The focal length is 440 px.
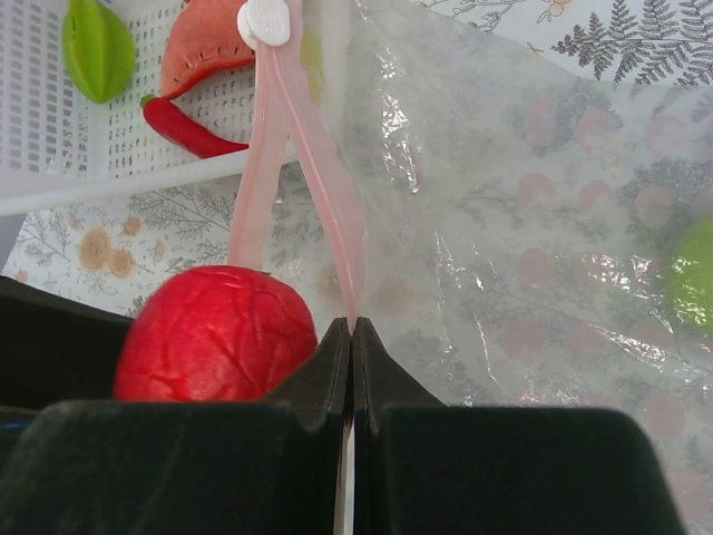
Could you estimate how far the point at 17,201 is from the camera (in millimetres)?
340

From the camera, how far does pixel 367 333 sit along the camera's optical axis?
0.13m

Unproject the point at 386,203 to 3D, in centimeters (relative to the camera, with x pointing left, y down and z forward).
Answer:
(-2.3, -5.4, 34.1)

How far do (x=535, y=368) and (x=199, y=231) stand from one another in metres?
0.30

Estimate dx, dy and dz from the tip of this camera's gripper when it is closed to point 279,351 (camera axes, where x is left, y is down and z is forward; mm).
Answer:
(22, 4, -20)

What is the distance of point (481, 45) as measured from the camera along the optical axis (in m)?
0.32

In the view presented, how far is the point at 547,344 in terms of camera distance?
295mm

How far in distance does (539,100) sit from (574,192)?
0.229ft

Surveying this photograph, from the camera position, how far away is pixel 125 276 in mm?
433

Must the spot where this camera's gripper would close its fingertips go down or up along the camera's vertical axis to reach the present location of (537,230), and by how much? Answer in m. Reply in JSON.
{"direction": "up", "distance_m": 0.048}

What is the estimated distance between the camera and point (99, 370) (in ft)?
0.54

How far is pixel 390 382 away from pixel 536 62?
302 millimetres

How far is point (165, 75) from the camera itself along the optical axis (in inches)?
15.16

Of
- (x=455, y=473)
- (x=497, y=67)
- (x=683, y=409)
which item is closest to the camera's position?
(x=455, y=473)

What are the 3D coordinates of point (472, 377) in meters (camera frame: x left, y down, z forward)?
(-0.082, 0.074, 0.310)

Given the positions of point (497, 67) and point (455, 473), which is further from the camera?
point (497, 67)

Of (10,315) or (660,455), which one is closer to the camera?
(10,315)

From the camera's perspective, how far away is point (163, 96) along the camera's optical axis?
39.1 cm

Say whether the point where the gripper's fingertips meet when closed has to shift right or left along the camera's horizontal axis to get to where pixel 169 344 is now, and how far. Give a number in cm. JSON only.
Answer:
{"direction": "left", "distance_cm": 5.1}

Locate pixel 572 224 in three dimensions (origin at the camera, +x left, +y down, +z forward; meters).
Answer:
(-0.145, -0.032, 0.293)

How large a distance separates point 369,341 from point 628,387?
0.24m

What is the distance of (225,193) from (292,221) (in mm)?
76

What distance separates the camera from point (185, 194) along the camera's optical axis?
0.41 m

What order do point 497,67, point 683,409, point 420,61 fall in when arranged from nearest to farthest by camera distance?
point 683,409 < point 497,67 < point 420,61

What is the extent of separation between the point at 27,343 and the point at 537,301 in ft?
0.92

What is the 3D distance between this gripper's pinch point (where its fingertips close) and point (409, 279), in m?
0.19
